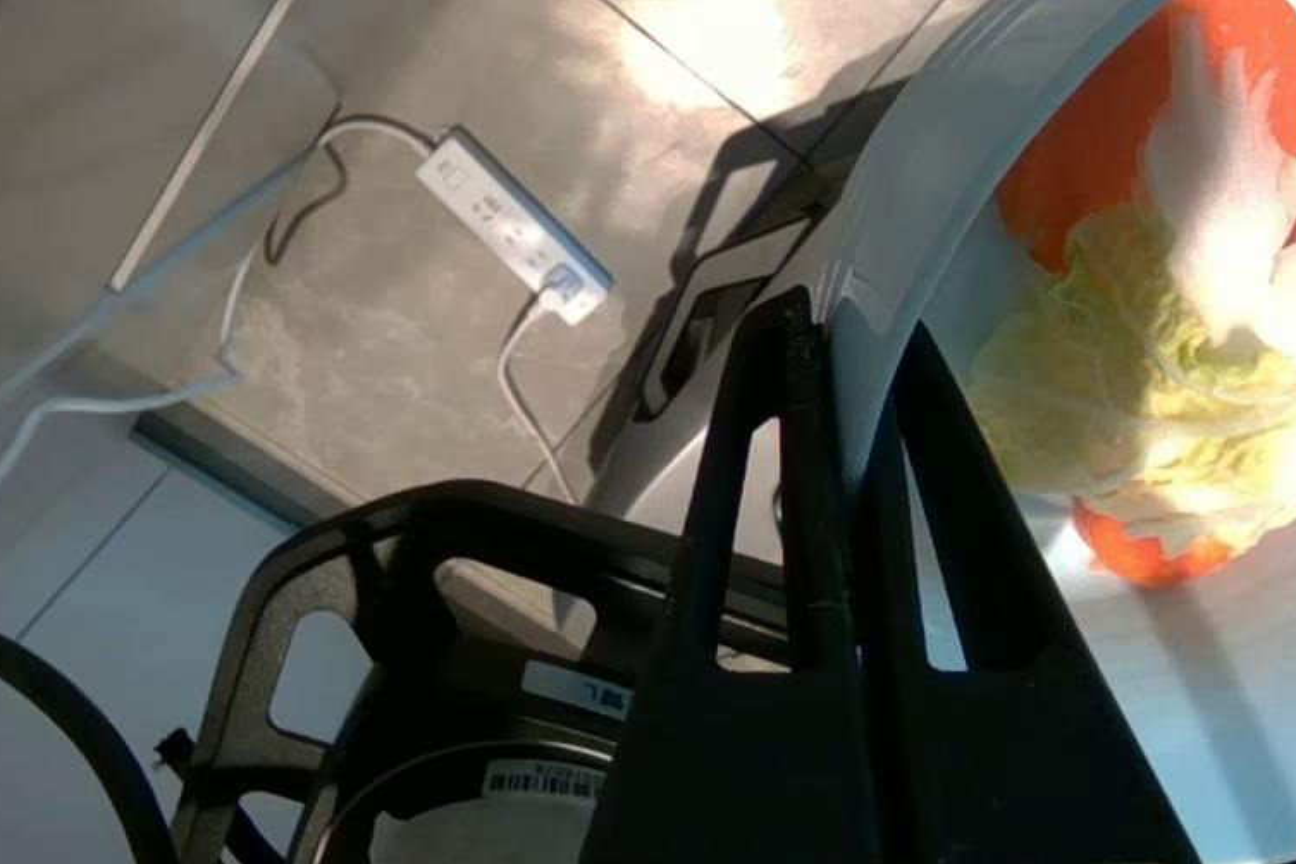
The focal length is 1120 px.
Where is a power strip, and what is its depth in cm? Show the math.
Location: (467, 178)
Endpoints: (434, 148), (598, 305)
Span in pixels = sqrt((598 - 434)^2 + (305 - 148)^2) = 227 px
Real span ≈ 21.1 cm
Distance from the camera = focal length * real span / span in pixels = 1120 * 21.1 / 227 = 104.1 cm
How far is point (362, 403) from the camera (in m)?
1.18
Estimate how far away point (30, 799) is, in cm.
81.9
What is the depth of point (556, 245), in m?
1.06
